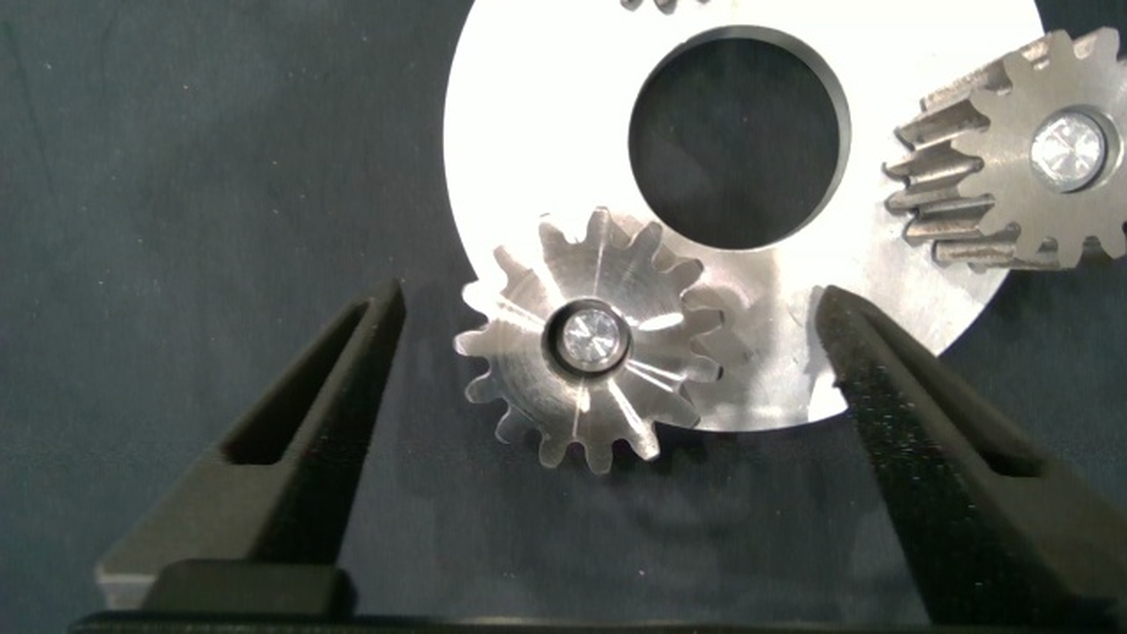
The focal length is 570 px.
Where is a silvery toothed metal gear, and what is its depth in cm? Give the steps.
Position in the image: (585, 344)
Edges: (491, 366), (718, 312)
Size in pixels = √((718 − 491)² + (366 − 312)²) = 233 px
Physical size ≈ 4.3 cm
Depth = focal length × physical size ÷ size in pixels = 570 × 4.3 ÷ 233 = 10.5 cm
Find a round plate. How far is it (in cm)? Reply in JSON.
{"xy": [557, 60], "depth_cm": 13.2}
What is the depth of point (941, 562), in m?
0.083
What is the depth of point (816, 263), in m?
0.133
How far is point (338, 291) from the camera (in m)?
0.148
